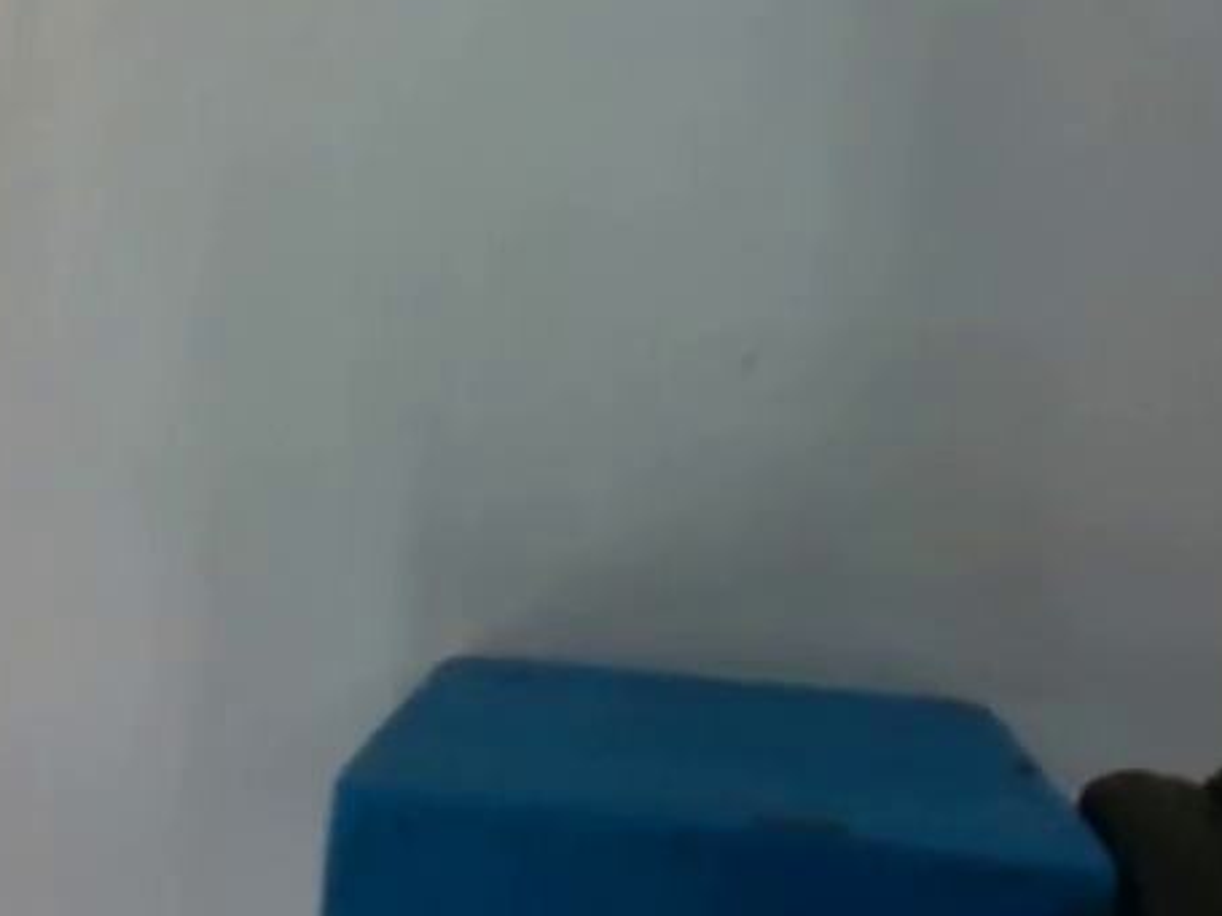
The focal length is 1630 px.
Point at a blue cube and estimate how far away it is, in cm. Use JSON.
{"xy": [589, 858], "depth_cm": 10.6}
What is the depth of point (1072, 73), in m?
0.15
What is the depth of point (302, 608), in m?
0.16
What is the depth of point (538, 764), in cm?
11.7
